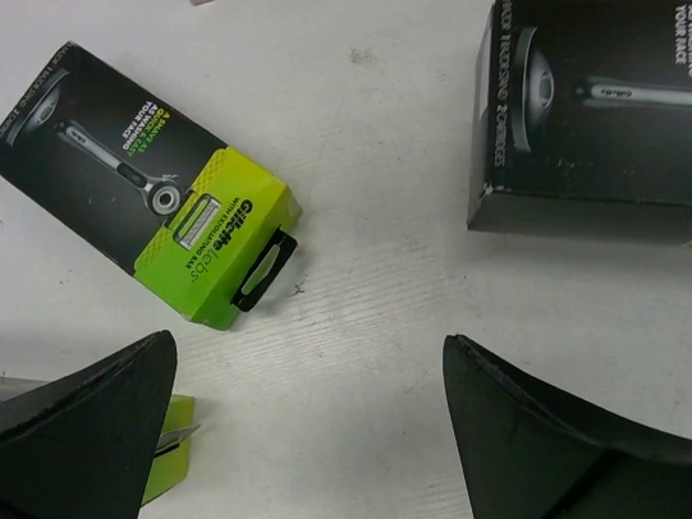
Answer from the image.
which way does the black-and-lime box located at <192, 217> need to move to get to the black box located at <606, 134>? left or right?
right
In the image, to move the black-and-lime box located at <192, 217> to the black box located at <606, 134>, is the direction down or up?
up
Is the black-and-lime box located at <192, 217> too wide for a 20 centimeters grip? Return a boolean.
false
